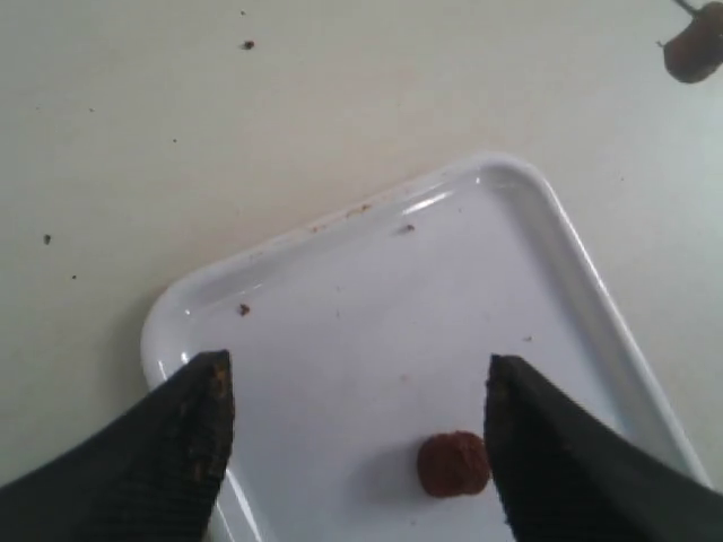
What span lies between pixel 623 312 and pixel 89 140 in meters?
0.257

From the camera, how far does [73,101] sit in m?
0.248

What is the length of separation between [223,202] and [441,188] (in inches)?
3.97

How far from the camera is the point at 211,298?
23.6 centimetres

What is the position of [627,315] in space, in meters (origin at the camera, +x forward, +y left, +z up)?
(0.269, -0.128, -0.033)

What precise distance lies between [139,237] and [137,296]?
0.025m

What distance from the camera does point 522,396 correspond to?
0.320 feet

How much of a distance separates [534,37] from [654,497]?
270 millimetres

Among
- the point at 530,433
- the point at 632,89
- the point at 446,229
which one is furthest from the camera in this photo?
the point at 632,89

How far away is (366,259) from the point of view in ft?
0.825

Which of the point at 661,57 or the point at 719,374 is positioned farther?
the point at 661,57

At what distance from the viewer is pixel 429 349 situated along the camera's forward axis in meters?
0.247

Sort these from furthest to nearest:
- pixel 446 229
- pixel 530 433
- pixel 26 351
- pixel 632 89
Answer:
pixel 632 89
pixel 446 229
pixel 26 351
pixel 530 433

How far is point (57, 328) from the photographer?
0.227 m

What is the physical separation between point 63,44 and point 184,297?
129 millimetres

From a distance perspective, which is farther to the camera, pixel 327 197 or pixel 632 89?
pixel 632 89

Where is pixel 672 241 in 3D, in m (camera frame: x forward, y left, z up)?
(0.281, -0.156, 0.002)

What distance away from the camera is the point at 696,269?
27.9 centimetres

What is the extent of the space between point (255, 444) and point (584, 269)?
0.550 ft

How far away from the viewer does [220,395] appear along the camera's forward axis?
10.8cm

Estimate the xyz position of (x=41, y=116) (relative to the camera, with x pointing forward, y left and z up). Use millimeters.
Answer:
(245, 139, 56)

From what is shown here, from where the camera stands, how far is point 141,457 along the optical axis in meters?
0.076

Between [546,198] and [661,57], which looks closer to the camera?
[546,198]
